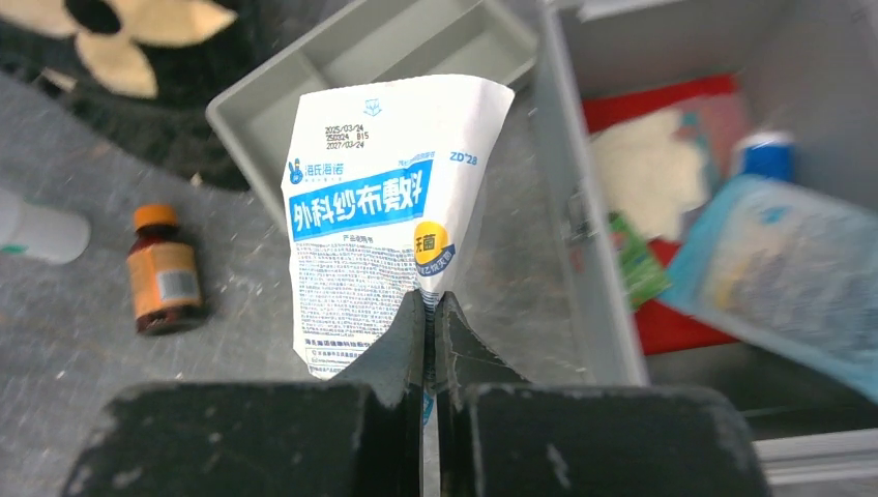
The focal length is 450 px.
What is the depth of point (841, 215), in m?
0.218
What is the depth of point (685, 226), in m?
0.302
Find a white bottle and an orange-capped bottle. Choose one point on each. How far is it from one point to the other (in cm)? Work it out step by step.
White bottle: at (44, 233), depth ≈ 35.0 cm
Orange-capped bottle: at (166, 294), depth ≈ 32.0 cm
Offset across the image ≈ 12.4 cm
Depth offset = 35.0 - 32.0 = 3.0 cm
Straight-line distance = √(offset across the image² + depth offset²) = √(12.4² + 3.0²) = 12.8 cm
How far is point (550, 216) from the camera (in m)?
0.335
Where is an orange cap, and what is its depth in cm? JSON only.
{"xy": [156, 212], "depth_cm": 34.6}
